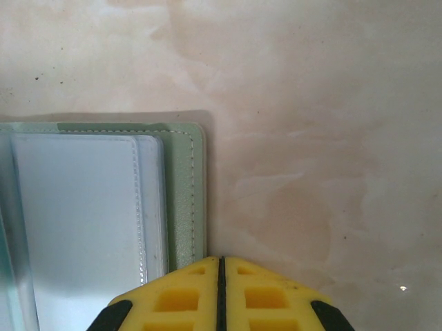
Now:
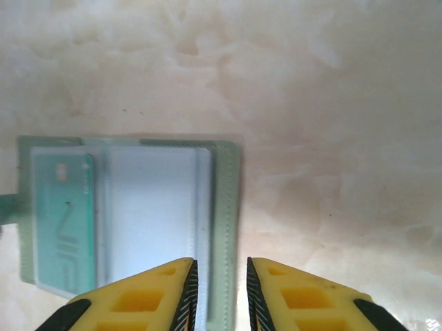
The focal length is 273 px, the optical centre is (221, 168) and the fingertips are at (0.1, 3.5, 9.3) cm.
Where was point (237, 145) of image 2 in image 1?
[202, 130]
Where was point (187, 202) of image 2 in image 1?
[129, 213]
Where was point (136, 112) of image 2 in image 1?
[54, 82]
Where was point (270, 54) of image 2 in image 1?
out of view
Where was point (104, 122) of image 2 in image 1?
[11, 97]
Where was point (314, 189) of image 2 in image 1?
[321, 199]
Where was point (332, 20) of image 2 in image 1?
out of view
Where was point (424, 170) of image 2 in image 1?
out of view
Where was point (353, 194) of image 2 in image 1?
[383, 207]
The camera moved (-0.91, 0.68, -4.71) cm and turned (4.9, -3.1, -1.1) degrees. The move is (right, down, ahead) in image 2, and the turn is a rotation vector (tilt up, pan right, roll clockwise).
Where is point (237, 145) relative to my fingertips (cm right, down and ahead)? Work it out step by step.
Same point in image 1: (202, 130)
Lens distortion: small
With the camera's turn undone = (202, 130) rotated by (-4.9, 3.1, 1.1) degrees = (217, 153)
Shift in x = 217 - 237 = -20 px
Pixels from centre = 217 - 221 = -4 px
Depth = (focal length × move right - pixels from centre × move ahead) / shift = (273 × (-0.91) - (-4) × (-4.71)) / (-20) = (-248.43 - 18.84) / (-20) = -267.27 / (-20) = 13.4 cm
Right of the camera = (x - centre x) × depth / focal length = (237 - 221) × 13.4 / 273 = 0.8 cm
Down from the camera = (y - centre y) × depth / focal length = (145 - 168) × 13.4 / 273 = -1.1 cm
From the fingertips = (right, down, depth) - fingertips = (0.8, -1.1, 13.4) - (0.1, 3.5, 9.3) = (0.7, -4.6, 4.1) cm
Between the fingers? no
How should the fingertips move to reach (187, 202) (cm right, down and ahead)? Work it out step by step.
Same point in image 1: (129, 213)
Lens distortion: small
With the camera's turn undone = (129, 213) rotated by (-4.9, 3.1, 1.1) degrees = (143, 235)
Shift in x = 143 - 187 = -44 px
Pixels from centre = 143 - 221 = -78 px
Depth = (focal length × move right - pixels from centre × move ahead) / shift = (273 × (-0.91) - (-78) × (-4.71)) / (-44) = (-248.43 - 367.38) / (-44) = -615.81 / (-44) = 14.0 cm
Right of the camera = (x - centre x) × depth / focal length = (187 - 221) × 14.0 / 273 = -1.7 cm
Down from the camera = (y - centre y) × depth / focal length = (202 - 168) × 14.0 / 273 = 1.7 cm
From the fingertips = (right, down, depth) - fingertips = (-1.7, 1.7, 14.0) - (0.1, 3.5, 9.3) = (-1.8, -1.8, 4.7) cm
Between the fingers? no
